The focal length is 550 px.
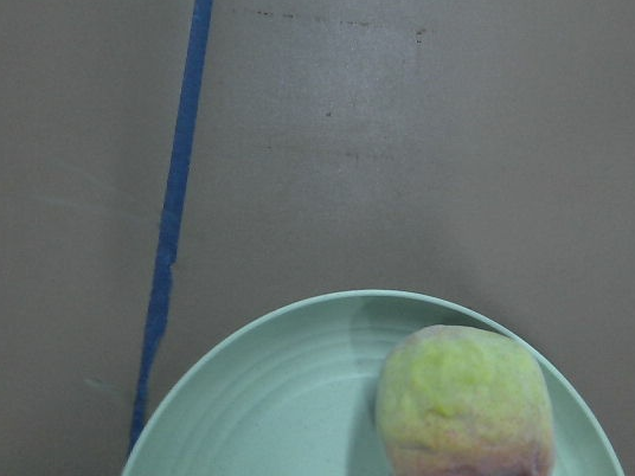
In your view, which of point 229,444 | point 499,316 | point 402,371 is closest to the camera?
point 402,371

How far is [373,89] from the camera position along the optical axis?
30.3 centimetres

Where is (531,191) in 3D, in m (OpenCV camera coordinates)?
(0.117, -0.026, 0.296)

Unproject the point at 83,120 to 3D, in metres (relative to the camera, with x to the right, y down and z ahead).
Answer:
(-0.123, -0.062, 0.289)

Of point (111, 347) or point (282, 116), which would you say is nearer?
point (111, 347)

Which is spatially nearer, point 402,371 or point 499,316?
point 402,371

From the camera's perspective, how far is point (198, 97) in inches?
11.63

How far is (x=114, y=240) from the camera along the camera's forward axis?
27.8 centimetres

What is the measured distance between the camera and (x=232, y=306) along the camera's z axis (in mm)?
275

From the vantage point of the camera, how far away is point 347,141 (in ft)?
0.970

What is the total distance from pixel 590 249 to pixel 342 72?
16.6 centimetres

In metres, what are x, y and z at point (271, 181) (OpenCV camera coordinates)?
(-0.024, -0.030, 0.289)

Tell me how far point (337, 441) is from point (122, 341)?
0.113 meters

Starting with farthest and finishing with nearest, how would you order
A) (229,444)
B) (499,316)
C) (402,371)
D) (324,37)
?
(324,37) > (499,316) > (229,444) > (402,371)

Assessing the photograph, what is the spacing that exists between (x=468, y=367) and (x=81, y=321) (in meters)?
0.183

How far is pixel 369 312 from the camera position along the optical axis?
25.4 centimetres

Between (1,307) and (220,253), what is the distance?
0.107m

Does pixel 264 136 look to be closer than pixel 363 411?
No

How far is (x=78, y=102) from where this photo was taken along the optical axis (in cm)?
29.1

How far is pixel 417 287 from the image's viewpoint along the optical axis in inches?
11.12

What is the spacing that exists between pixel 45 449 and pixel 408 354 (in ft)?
0.570

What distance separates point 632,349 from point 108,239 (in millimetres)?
275

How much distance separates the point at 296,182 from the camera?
28.9 centimetres
